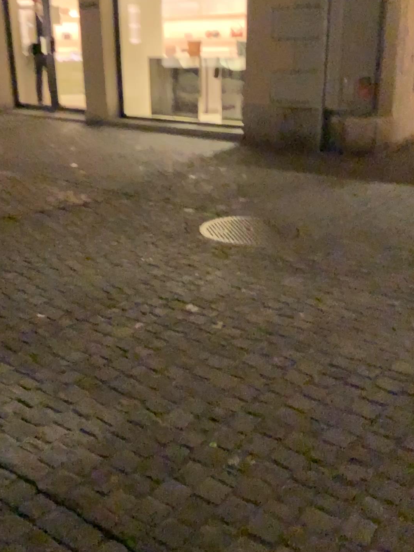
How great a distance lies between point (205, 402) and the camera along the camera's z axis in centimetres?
233

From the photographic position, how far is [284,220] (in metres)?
4.76

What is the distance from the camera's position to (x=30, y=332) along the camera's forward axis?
2.89 m

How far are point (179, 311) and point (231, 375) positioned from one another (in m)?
0.68

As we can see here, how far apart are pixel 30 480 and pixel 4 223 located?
9.73ft

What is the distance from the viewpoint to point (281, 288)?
3.43m

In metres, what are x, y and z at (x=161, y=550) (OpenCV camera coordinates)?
(-0.12, 0.74, 1.67)

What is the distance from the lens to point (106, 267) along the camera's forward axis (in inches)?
147

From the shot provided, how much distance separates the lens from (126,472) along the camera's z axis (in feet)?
6.46

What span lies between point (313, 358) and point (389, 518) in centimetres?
94

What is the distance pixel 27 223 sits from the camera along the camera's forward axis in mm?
4565

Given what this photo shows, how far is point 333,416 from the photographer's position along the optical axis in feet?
7.37

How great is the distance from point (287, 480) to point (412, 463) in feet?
1.37

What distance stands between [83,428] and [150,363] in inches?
19.3

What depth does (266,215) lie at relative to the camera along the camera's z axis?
4.91 meters

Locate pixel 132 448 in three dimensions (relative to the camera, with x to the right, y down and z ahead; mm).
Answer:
(-249, 578, 2080)

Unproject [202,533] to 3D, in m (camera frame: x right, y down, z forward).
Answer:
(-0.01, 0.71, 1.73)
